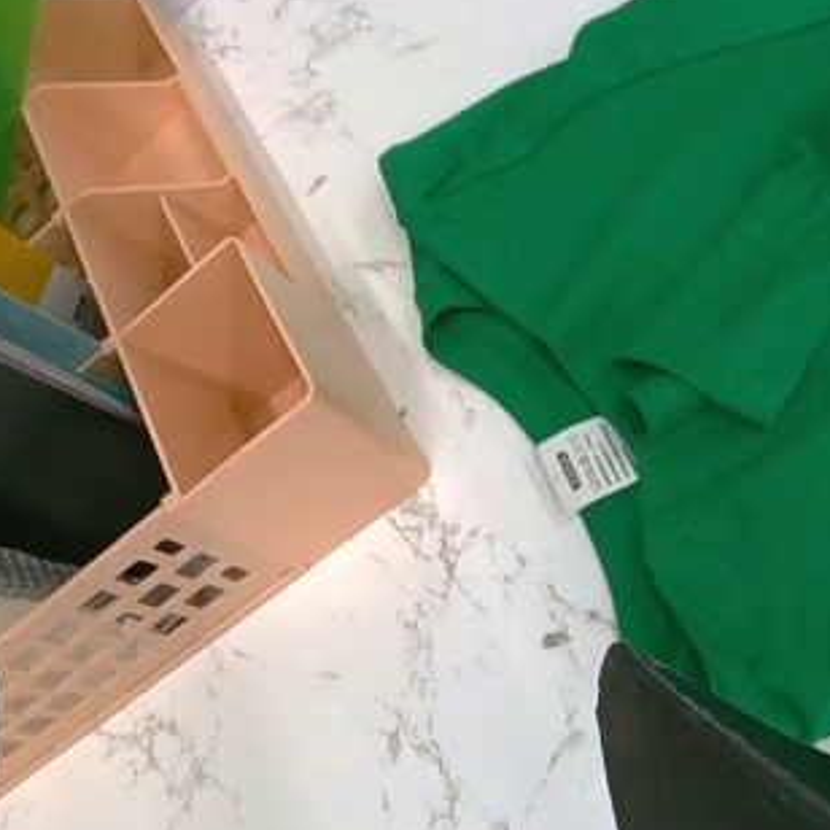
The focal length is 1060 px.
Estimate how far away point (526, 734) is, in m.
0.373
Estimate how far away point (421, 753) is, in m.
0.392
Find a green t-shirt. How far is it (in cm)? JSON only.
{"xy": [812, 225], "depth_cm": 35.3}
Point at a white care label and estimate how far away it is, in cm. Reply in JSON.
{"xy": [586, 459], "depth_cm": 38.2}
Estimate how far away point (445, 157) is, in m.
0.431
